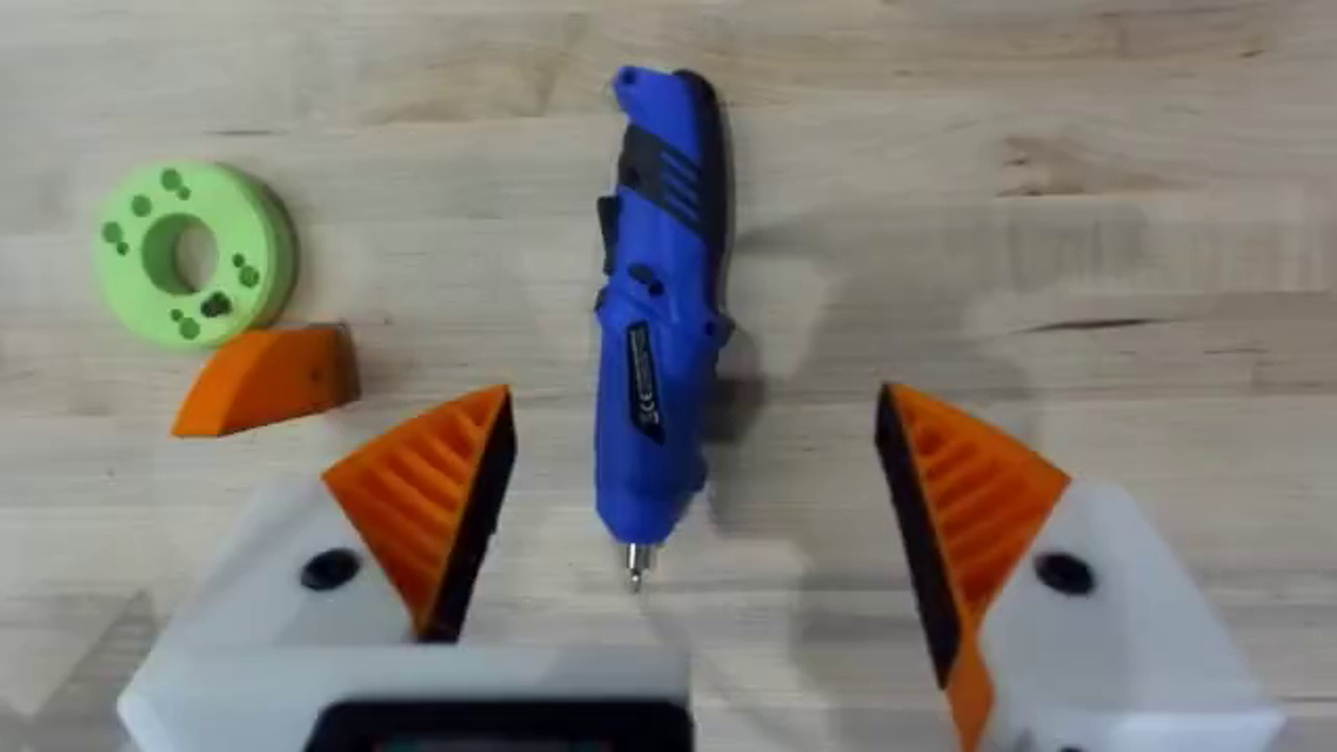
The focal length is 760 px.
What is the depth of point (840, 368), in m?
0.35
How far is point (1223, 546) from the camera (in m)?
0.34
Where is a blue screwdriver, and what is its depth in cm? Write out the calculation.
Pixel: (665, 324)
Edges: (664, 74), (664, 539)
Span in pixels = 539 - 74 = 465 px
Real span ≈ 19.6 cm
Depth = focal length * real span / span in pixels = 760 * 19.6 / 465 = 32.0 cm
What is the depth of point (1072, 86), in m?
0.34
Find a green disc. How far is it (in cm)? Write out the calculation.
Pixel: (178, 195)
Edges: (97, 254), (293, 254)
Span in pixels = 293 - 97 = 196 px
Real span ≈ 9.0 cm
Depth = focal length * real span / span in pixels = 760 * 9.0 / 196 = 34.9 cm
